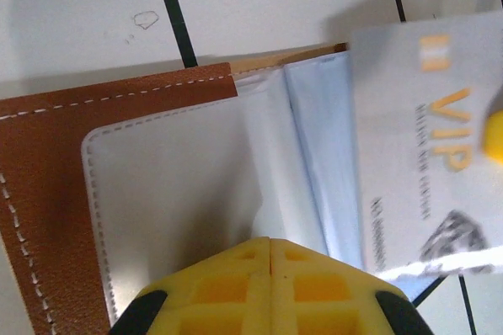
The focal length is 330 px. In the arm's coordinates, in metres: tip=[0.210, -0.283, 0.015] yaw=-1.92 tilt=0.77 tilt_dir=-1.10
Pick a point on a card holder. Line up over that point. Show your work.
Card holder: at (44, 183)
Going straight down, the gripper lands at: (259, 253)
Offset right in the image ≈ -0.054 m
Offset up in the image ≈ 0.022 m
Image right, in the arm's axes = (cos(yaw), sin(yaw)) = (cos(-1.92), sin(-1.92)) = (-0.342, -0.940)
Image up, in the arm's axes = (-sin(yaw), cos(yaw)) = (0.940, -0.342)
Move = offset right · image right + offset up · image up = -0.054 · (-0.342, -0.940) + 0.022 · (0.940, -0.342) = (0.039, 0.043) m
New position = tip + move = (0.210, -0.283) + (0.039, 0.043) = (0.249, -0.240) m
Distance to move = √(0.039² + 0.043²) = 0.058 m
Already lined up (within 0.02 m)? 0.058 ≥ 0.02, so no
